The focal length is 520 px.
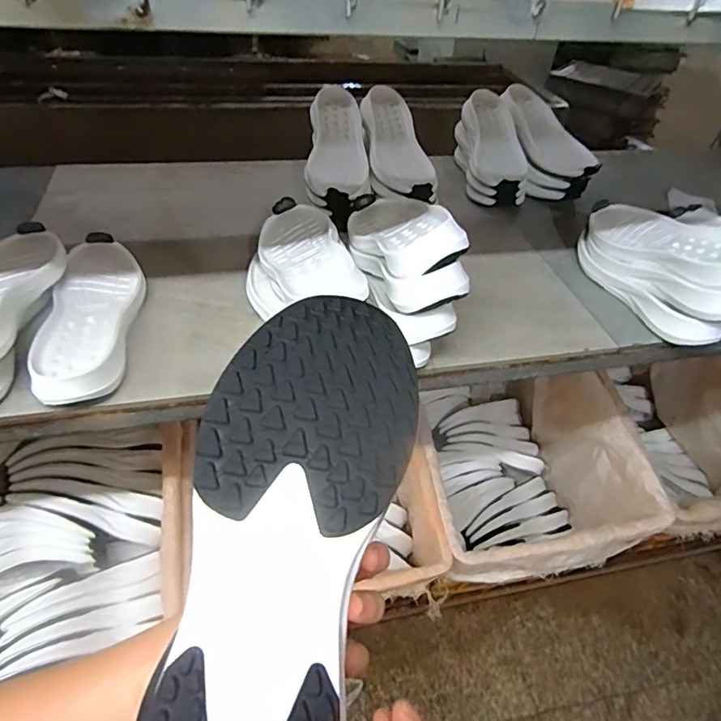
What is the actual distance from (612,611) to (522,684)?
0.359 m

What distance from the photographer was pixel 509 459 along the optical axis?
54.57 inches

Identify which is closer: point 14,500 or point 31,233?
point 31,233

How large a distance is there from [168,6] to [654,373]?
165.0 centimetres

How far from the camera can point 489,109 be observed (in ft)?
3.386

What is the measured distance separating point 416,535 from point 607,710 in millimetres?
688

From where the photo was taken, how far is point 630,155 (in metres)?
1.208

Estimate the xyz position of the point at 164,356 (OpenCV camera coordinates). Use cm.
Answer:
(-23.4, -0.4, 62.4)

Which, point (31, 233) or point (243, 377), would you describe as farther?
point (31, 233)

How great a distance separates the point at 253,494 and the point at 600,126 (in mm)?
2502

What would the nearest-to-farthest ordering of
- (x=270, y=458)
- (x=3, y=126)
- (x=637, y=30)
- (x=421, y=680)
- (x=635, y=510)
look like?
1. (x=270, y=458)
2. (x=637, y=30)
3. (x=635, y=510)
4. (x=421, y=680)
5. (x=3, y=126)

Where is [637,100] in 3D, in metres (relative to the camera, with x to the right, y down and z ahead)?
(1.147, -1.077, 2.163)

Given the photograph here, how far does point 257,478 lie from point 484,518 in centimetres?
114.2

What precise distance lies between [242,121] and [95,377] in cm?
135.7

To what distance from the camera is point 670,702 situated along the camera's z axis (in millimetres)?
1260

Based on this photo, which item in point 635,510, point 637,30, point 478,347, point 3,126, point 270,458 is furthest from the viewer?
point 3,126

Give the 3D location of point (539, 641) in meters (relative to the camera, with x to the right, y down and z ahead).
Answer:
(0.456, 0.717, 1.336)

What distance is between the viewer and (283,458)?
0.882 ft

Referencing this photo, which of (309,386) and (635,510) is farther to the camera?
(635,510)

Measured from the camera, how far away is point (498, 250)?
2.955 ft

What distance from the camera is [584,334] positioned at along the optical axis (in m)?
0.712

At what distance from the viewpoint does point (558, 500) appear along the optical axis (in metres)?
1.360

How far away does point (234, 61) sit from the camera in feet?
6.708
